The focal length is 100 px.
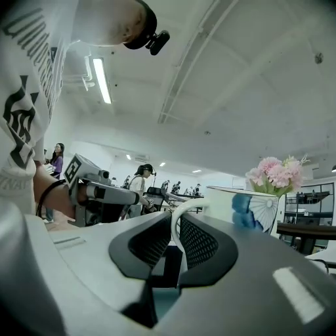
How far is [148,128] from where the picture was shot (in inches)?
128.04

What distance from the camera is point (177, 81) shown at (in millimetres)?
1805

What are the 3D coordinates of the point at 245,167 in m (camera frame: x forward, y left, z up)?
(3.989, -3.720, -0.006)

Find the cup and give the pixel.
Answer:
(249, 206)

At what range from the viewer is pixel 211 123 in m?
2.922

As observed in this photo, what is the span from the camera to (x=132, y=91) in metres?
2.158

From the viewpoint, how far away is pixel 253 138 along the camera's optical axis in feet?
9.683

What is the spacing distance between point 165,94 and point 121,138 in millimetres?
1898

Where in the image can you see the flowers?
(276, 175)

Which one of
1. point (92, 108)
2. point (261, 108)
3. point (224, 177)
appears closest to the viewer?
point (261, 108)

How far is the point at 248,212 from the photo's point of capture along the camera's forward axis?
0.069 m

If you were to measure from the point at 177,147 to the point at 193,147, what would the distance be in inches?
24.42

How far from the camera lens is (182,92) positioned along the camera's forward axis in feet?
6.941

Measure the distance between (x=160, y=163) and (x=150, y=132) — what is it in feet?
7.069

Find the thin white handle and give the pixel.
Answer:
(178, 226)

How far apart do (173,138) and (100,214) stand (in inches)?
134.83

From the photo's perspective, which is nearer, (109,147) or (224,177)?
(109,147)

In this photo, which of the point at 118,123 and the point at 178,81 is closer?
the point at 178,81

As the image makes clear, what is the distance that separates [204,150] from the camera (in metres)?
3.657

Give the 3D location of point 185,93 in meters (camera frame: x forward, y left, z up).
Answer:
(2.117, -0.408, 1.911)
